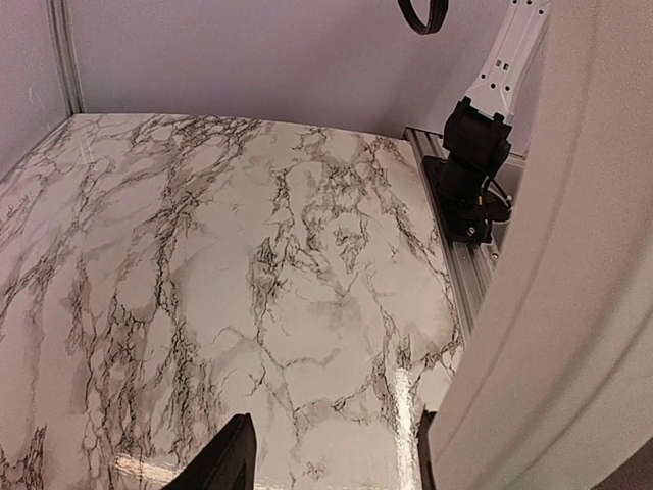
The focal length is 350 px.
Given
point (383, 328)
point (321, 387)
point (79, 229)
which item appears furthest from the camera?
point (79, 229)

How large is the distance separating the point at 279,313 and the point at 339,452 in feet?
0.461

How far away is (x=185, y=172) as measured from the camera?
17.76 inches

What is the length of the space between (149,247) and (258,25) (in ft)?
1.373

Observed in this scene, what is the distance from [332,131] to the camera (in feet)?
1.926

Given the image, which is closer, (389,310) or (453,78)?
(389,310)

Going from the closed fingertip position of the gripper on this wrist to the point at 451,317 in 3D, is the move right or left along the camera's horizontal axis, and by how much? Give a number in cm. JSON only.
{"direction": "right", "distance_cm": 12.5}

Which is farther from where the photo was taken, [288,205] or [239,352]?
[288,205]

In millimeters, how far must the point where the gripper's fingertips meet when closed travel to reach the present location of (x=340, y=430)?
185

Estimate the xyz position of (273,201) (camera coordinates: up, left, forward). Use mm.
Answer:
(65, 75, 433)

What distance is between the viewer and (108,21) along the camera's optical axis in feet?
1.521

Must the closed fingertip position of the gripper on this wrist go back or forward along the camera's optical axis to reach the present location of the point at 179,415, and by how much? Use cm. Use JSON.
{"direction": "forward", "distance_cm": 14.6}

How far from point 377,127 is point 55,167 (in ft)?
1.923

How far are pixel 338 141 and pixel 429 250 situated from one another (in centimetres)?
26.4

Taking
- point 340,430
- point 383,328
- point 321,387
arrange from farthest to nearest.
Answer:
point 383,328 → point 321,387 → point 340,430

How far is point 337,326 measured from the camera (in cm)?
32.2

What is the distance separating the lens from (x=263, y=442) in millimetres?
238

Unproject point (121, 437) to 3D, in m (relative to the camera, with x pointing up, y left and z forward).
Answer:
(-0.149, 0.170, 0.214)

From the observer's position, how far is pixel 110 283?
310 millimetres

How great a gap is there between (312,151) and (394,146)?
0.154 meters

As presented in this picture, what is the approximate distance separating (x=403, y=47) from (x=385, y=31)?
0.146 ft

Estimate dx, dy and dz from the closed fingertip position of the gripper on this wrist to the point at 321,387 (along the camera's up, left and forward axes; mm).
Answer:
(-62, 11, 186)

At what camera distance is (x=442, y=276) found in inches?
15.29

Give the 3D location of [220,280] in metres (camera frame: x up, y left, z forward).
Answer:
(-0.028, 0.114, 0.338)

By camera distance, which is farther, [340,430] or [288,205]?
[288,205]

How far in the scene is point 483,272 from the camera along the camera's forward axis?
0.402m

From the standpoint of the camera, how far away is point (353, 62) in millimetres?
546
